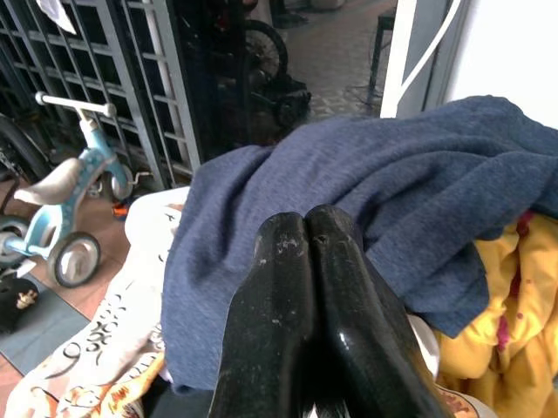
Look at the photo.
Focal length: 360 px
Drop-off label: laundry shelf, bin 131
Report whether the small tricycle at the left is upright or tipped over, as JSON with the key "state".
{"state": "upright"}
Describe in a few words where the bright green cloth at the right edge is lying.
That cloth is yellow, not green; it's beneath the dark blue one.
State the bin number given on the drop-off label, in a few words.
Bin 131
I want to know how far the navy garment at (348,199) is from the camera. No need to be exact. Use a full sentence.
In camera coordinates, the navy garment at (348,199) has a depth of 144 mm.
For pixel (124,174) and pixel (166,313), which is farther from the camera? Use a full sentence.
Between pixel (124,174) and pixel (166,313), the object deeper in the scene is pixel (124,174).
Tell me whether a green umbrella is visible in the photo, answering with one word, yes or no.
No
